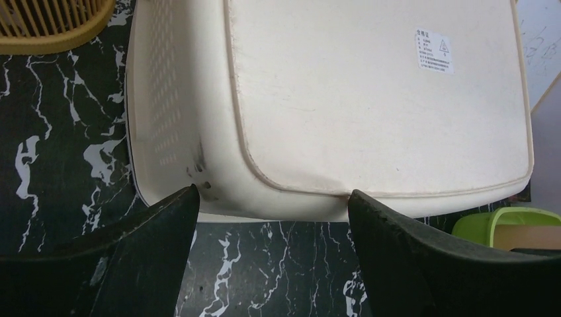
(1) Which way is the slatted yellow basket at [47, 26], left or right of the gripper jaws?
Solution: Hmm, left.
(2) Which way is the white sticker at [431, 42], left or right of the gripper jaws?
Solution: Hmm, right.
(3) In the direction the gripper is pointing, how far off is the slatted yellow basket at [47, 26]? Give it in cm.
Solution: The slatted yellow basket at [47, 26] is 15.3 cm ahead.
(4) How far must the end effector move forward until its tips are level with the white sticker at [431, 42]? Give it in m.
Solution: The white sticker at [431, 42] is 0.123 m ahead.
